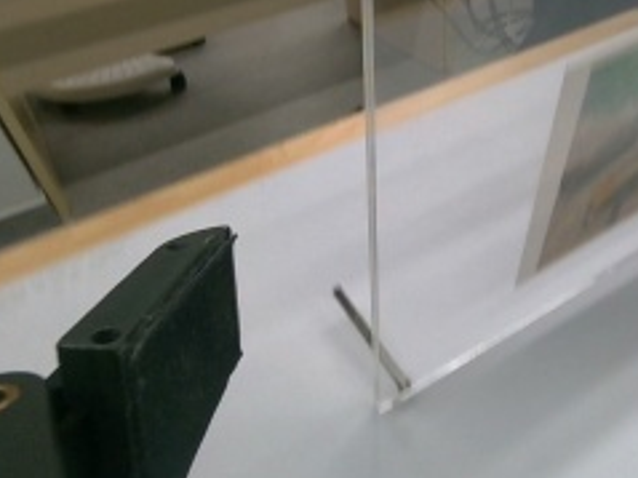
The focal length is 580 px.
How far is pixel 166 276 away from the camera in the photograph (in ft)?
0.27

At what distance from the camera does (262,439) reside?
0.29 metres

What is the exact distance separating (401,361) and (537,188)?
109mm

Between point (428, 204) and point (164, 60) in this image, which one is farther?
point (164, 60)

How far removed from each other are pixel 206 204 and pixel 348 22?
186.8 centimetres

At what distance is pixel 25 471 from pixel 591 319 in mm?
314

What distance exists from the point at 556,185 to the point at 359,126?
283mm

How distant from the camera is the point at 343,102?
172.1cm

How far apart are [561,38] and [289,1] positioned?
1360 mm

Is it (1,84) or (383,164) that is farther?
(1,84)

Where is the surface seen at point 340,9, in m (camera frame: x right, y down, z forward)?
(0.086, -0.890, 2.230)

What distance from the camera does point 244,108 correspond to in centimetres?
176.4

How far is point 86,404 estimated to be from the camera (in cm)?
7.0

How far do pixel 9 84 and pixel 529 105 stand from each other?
51.82 inches

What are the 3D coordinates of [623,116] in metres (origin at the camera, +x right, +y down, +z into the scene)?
(0.142, -0.057, 0.254)

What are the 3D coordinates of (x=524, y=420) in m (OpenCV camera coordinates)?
(0.101, 0.089, 0.276)

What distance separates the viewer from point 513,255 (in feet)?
0.92

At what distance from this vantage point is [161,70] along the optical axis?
5.954ft

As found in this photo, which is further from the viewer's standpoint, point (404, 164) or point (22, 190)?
point (22, 190)

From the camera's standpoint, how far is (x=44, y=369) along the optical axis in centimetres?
34.8

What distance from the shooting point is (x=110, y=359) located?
0.07 metres

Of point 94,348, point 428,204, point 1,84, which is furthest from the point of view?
point 1,84

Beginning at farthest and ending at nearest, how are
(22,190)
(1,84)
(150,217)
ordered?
(22,190) → (1,84) → (150,217)
